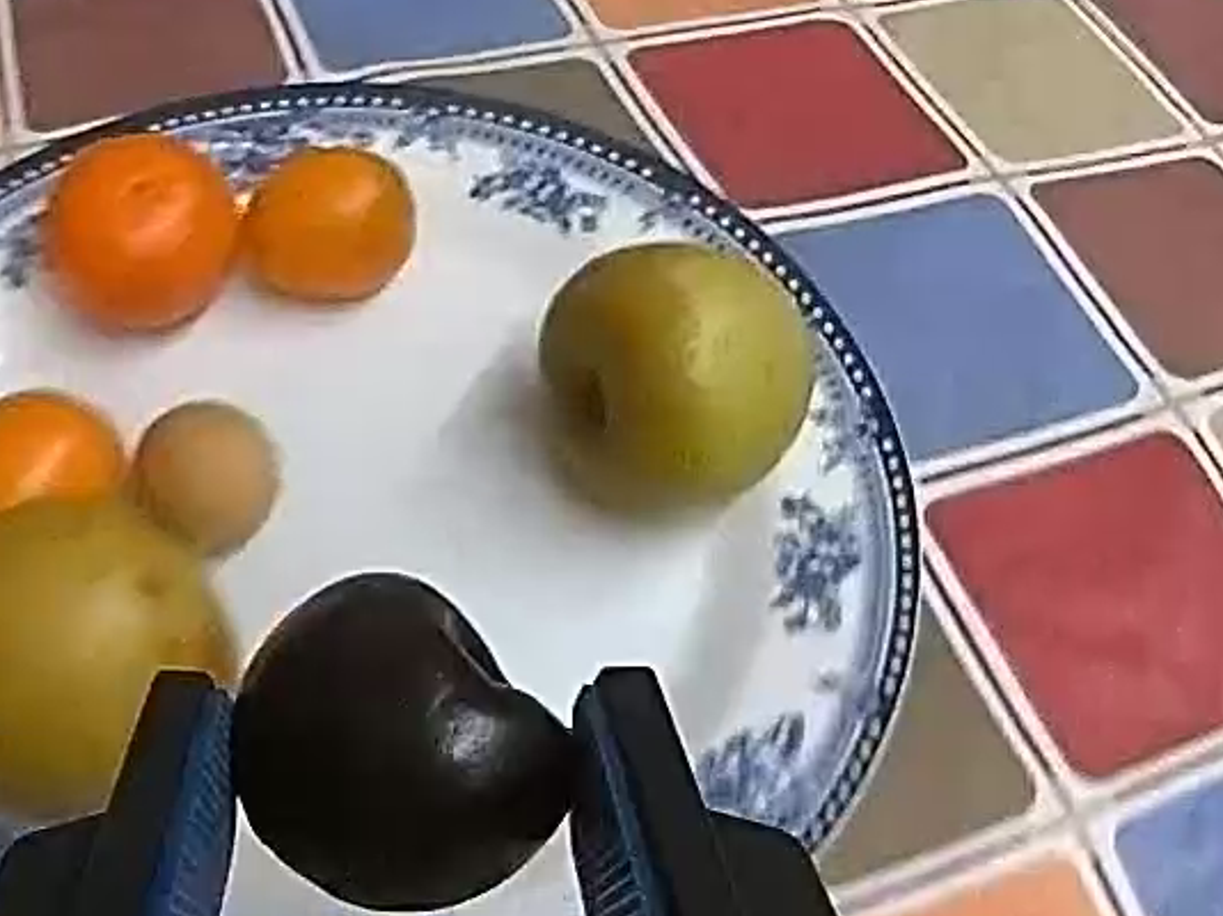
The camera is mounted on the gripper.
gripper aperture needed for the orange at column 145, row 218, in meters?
~0.038 m
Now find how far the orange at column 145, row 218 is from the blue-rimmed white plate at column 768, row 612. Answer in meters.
~0.138 m
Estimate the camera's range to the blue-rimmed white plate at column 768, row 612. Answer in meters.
~0.235 m
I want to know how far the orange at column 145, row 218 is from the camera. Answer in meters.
~0.270 m
